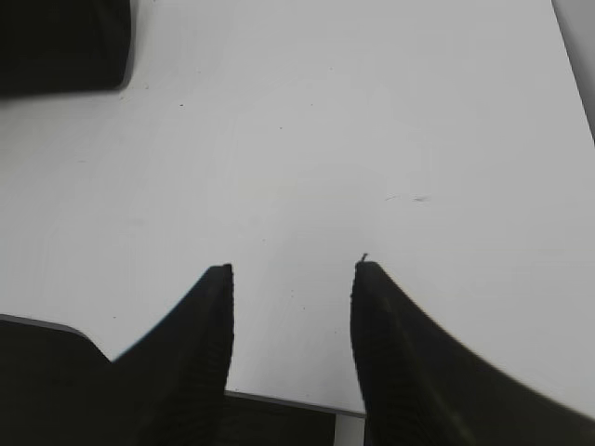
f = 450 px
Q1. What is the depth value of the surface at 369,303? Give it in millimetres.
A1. 100

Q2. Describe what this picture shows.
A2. A gripper's two dark fingers are held over a mostly empty white tabletop with a few small marks, with black shapes at the top left and bottom left.

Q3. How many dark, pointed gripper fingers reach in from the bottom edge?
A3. Two fingers.

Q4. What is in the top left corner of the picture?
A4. It is a plain black object with a rounded corner, only partly in view.

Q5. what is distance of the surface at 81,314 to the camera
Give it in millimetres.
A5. 302

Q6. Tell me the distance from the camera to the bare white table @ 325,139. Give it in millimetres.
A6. 389

